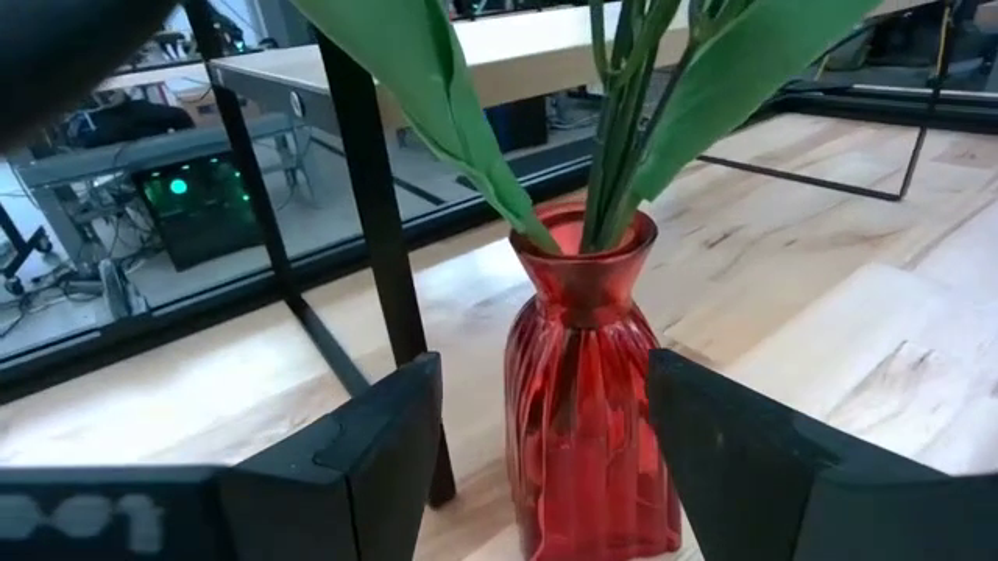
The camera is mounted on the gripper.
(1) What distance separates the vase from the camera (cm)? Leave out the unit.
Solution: 14.7
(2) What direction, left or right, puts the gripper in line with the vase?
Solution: right
